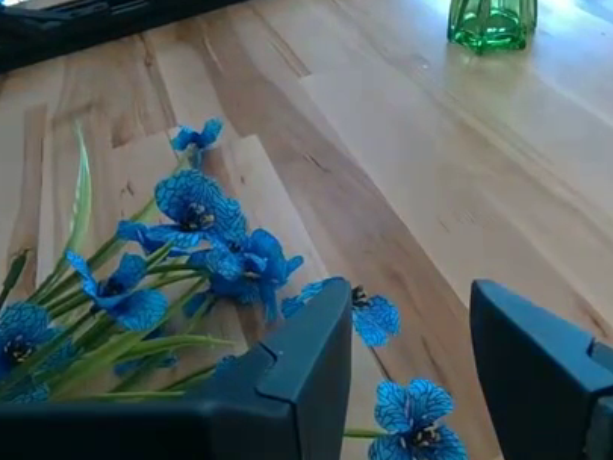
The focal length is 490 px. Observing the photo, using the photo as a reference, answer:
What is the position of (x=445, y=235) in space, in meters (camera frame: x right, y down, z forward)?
(0.066, 0.003, 0.227)

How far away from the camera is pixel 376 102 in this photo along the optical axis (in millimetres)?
317

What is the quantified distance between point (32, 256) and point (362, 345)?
0.611ft

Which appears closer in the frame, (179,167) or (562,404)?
(562,404)

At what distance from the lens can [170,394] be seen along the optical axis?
0.196m

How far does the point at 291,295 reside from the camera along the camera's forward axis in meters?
0.221

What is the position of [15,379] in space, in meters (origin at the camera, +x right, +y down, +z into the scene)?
(-0.094, 0.049, 0.175)

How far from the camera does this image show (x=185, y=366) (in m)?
0.207

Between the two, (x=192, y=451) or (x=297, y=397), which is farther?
(x=297, y=397)

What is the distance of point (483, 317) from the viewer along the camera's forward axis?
92 mm

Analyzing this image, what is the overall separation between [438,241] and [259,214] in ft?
0.311

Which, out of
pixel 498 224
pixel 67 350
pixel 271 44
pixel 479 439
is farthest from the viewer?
pixel 271 44

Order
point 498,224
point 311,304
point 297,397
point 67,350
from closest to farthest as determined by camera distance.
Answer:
point 297,397 → point 311,304 → point 67,350 → point 498,224

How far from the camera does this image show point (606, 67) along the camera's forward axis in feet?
0.963

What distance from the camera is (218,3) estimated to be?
475 mm

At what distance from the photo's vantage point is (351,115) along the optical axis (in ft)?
1.020

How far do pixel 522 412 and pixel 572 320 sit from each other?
0.128 metres

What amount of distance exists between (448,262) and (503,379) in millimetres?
136

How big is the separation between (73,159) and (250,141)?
0.117 meters

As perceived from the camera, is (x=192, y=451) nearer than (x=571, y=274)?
Yes

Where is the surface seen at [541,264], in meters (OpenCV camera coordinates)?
(0.103, 0.015, 0.204)

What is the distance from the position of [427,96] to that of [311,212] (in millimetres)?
120

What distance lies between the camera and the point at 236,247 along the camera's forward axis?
0.612 ft
